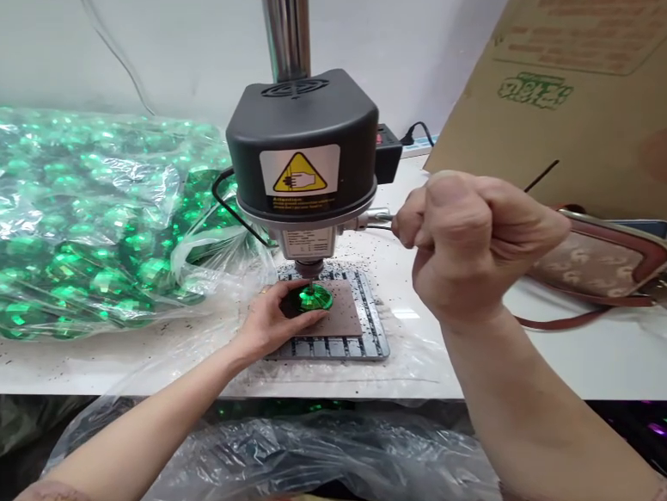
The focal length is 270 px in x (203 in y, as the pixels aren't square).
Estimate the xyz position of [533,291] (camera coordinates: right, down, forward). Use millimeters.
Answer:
(267, 79, 478)

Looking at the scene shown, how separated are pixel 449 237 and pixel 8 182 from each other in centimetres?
52.9

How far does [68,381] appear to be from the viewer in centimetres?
29.7

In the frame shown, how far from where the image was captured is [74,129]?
0.39 metres

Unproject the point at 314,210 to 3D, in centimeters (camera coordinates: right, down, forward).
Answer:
(-1.2, -3.0, 15.9)

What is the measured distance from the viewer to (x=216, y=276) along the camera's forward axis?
35.2cm

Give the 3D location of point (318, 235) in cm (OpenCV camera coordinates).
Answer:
(-1.3, -1.6, 21.7)

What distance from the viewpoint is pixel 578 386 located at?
453 mm

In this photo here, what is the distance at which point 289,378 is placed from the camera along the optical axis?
1.116ft

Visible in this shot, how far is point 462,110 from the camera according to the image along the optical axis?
0.60 metres

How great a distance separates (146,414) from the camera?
0.701 feet

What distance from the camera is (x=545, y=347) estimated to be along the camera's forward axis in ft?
1.47

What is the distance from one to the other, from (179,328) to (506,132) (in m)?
0.68

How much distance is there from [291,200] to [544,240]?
0.12 m

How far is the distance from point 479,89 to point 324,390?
0.67 m

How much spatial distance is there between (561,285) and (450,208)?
420 mm

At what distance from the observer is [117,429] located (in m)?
0.20
